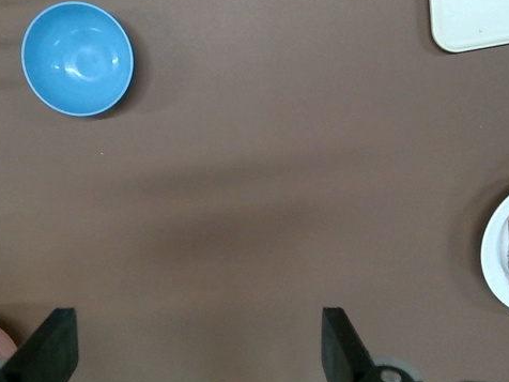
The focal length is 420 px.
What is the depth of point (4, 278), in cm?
60.6
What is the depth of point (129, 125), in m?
0.56
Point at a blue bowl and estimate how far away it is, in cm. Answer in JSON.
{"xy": [77, 54], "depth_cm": 53.7}
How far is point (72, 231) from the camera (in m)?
0.59
